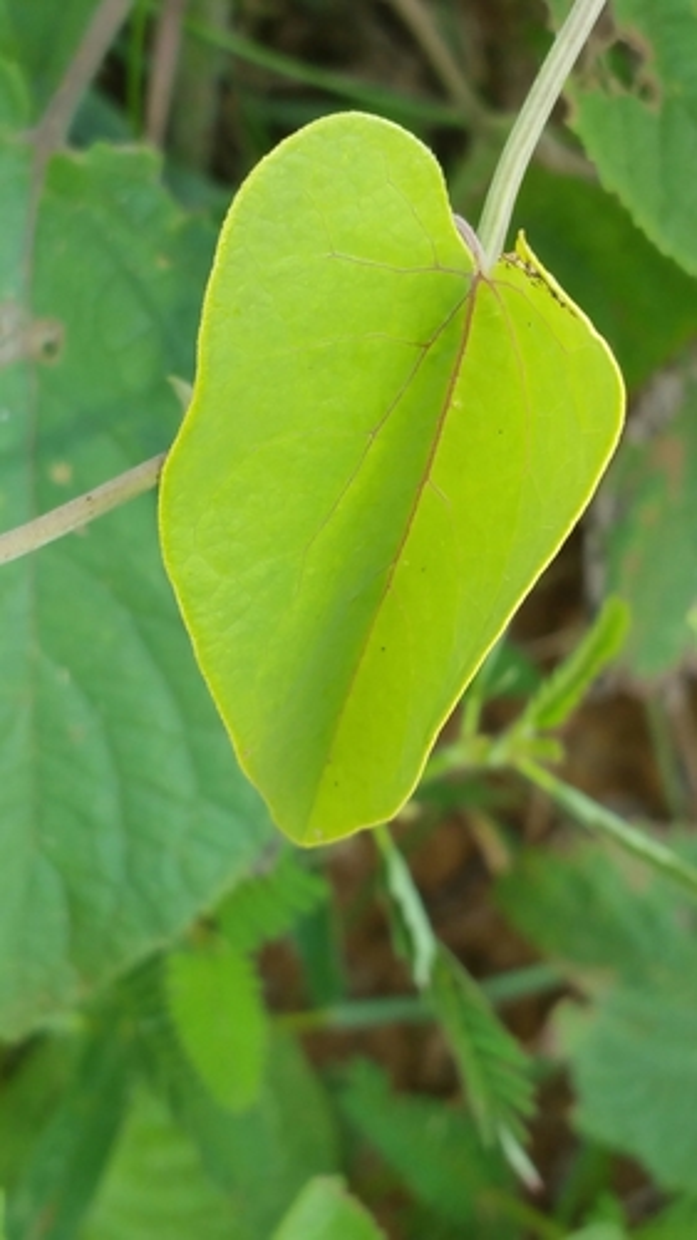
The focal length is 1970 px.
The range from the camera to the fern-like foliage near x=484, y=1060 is 9 in.
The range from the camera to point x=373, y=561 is 7 in.
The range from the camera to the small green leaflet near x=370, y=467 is 7 in.
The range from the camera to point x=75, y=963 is 8 in.
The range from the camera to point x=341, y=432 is 6 in.
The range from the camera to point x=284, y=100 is 11 in.
